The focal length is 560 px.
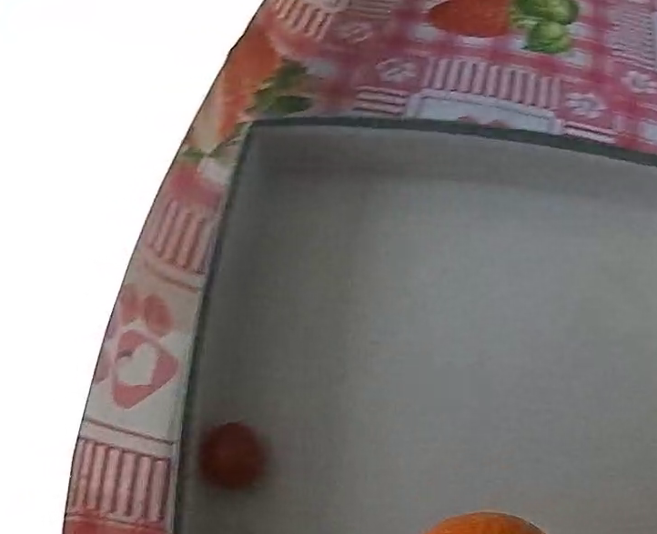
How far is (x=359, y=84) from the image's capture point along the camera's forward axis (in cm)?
29.0

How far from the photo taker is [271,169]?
0.818 ft

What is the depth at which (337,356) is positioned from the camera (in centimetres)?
21.9

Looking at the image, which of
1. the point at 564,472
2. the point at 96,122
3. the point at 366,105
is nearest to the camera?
the point at 564,472

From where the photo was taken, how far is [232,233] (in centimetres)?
22.0

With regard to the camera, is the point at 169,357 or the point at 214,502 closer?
the point at 214,502

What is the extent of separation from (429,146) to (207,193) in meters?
0.097

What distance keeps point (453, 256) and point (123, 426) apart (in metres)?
0.150

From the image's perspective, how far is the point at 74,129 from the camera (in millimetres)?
322

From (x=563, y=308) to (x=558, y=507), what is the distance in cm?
8.2

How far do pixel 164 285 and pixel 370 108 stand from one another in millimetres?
134

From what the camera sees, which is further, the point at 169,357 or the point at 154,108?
the point at 154,108

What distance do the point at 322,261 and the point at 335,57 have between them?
129mm

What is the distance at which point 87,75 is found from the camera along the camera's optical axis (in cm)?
34.7

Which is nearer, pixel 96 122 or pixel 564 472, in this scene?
pixel 564 472

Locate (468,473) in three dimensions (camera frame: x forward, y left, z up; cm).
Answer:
(19.2, -5.0, -7.6)

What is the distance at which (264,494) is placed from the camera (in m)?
0.198

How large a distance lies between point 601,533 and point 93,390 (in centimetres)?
19.8

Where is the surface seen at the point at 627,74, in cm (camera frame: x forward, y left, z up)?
(27.9, -15.8, 12.1)

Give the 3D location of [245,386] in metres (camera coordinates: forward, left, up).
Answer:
(0.217, 0.033, -0.045)

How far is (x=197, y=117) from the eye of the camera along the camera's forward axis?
9.44 inches

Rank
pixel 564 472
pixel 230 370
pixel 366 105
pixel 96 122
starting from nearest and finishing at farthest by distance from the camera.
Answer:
pixel 564 472 < pixel 230 370 < pixel 366 105 < pixel 96 122

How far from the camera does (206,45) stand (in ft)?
1.072
